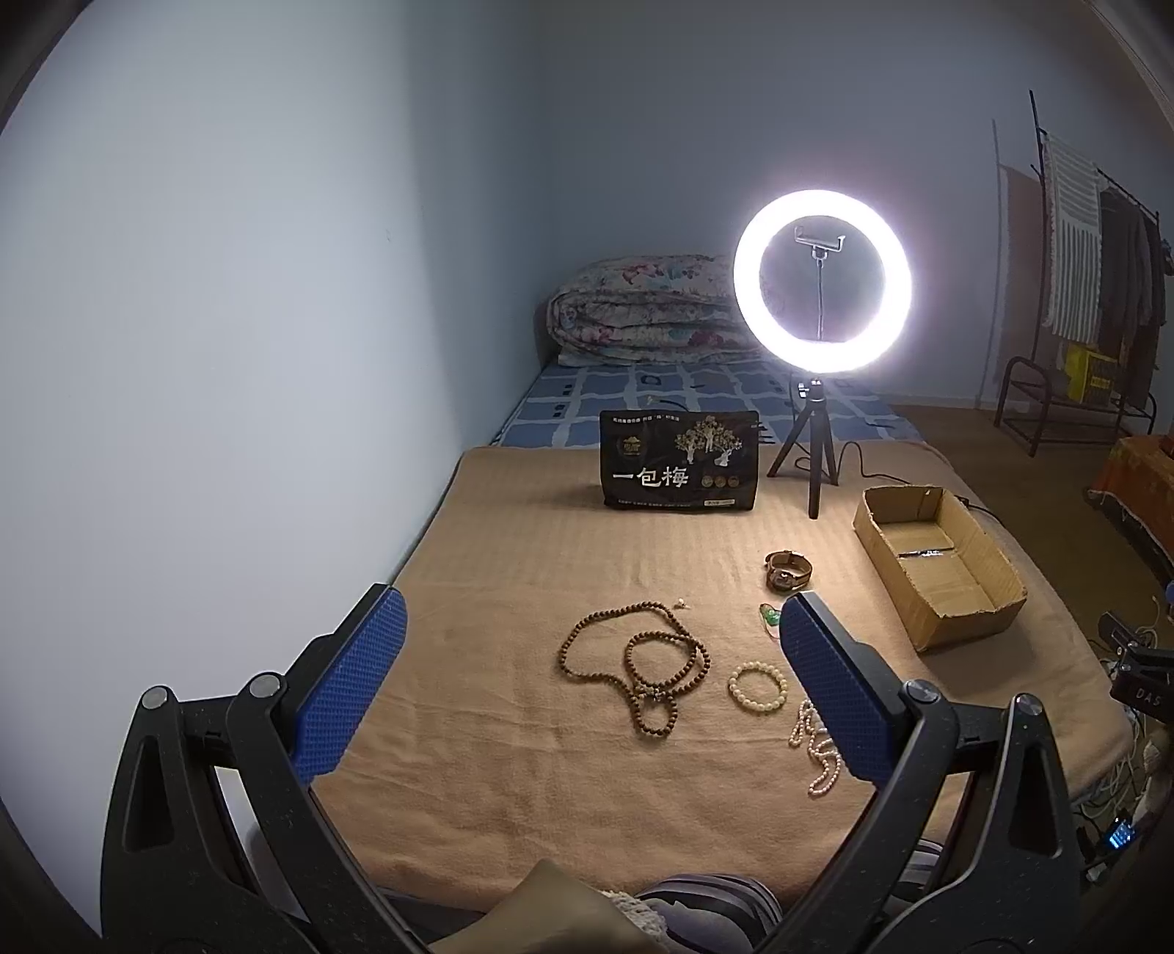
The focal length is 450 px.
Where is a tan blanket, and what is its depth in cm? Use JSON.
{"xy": [515, 572], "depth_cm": 57.3}
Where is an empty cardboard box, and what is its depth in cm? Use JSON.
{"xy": [936, 566], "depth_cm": 47.6}
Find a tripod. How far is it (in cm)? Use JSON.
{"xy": [816, 431], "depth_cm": 62.4}
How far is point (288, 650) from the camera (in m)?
0.368
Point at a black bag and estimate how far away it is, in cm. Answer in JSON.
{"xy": [679, 461], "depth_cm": 65.8}
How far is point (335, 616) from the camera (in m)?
0.455
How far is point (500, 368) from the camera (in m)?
1.050
